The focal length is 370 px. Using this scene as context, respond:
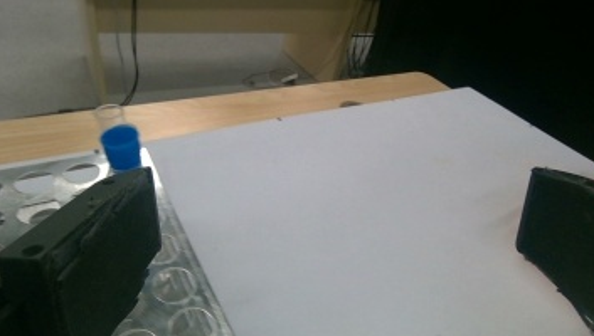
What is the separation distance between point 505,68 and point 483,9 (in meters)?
0.219

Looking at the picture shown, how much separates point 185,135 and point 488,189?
34.2 cm

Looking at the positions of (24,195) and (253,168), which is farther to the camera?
(253,168)

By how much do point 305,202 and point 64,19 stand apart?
8.167 ft

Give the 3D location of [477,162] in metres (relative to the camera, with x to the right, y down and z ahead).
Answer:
(0.225, -0.007, 0.453)

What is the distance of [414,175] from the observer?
40.8 cm

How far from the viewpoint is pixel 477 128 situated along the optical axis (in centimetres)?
52.6

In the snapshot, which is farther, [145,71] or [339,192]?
[145,71]

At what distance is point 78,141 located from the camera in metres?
0.376

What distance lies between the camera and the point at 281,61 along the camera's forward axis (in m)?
2.243

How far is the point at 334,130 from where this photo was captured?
0.449 m

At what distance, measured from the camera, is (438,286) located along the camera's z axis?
294mm

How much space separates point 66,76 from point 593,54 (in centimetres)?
198.8

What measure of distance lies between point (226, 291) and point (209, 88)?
1.692 metres

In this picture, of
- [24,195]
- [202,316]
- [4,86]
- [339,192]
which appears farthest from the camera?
[4,86]

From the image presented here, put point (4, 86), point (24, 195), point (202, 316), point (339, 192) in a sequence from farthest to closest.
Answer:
1. point (4, 86)
2. point (339, 192)
3. point (24, 195)
4. point (202, 316)

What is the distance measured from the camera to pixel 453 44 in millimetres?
1348

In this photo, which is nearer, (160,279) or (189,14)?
(160,279)

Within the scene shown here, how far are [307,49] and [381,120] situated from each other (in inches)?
68.63

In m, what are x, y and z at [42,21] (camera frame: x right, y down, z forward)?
(-1.467, -0.851, 2.113)

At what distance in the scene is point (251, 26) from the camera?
1631mm

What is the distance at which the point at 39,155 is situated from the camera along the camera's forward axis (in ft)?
1.156

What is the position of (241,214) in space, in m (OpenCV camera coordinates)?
(-0.047, 0.040, 0.313)
